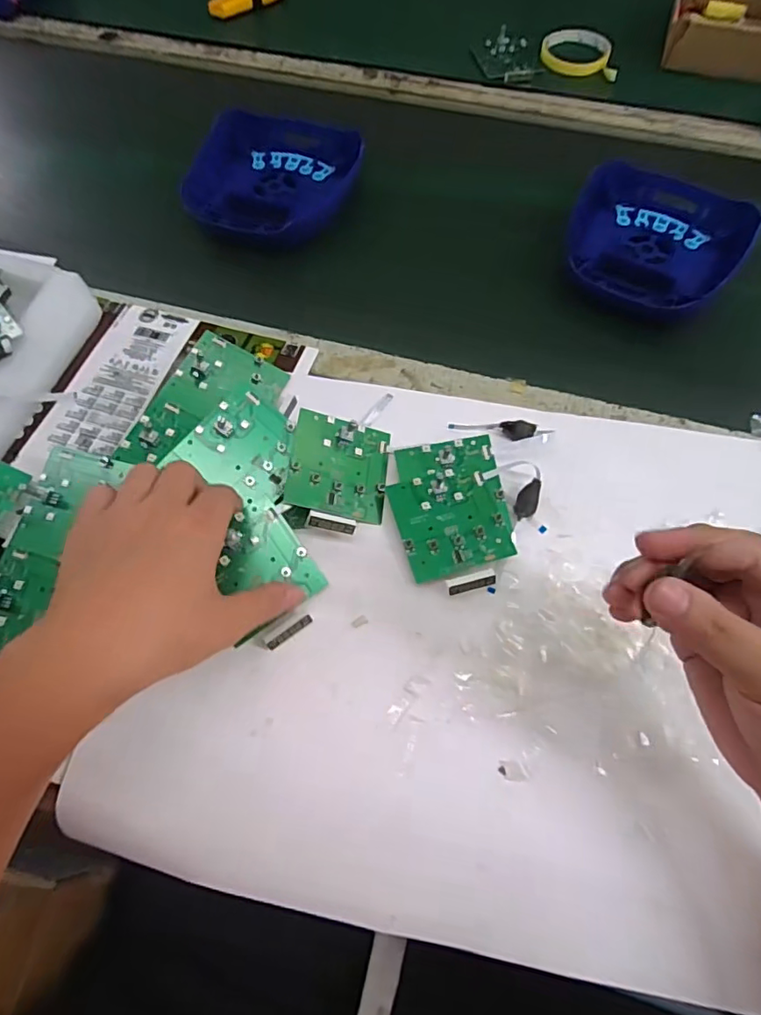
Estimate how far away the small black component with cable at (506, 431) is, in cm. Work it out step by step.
Edge pixels: (449, 430), (553, 430)
Real size ~ 8.4 cm
Size in pixels = 553 - 449 = 104 px
Focal length ~ 550 px
Depth = focal length * real size / size in pixels = 550 * 8.4 / 104 = 44.4 cm
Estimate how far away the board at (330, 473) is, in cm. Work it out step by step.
Edge pixels: (290, 456), (385, 481)
Real size ~ 7.4 cm
Size in pixels = sqrt((385 - 290)**2 + (481 - 456)**2) = 98 px
Depth = focal length * real size / size in pixels = 550 * 7.4 / 98 = 41.5 cm
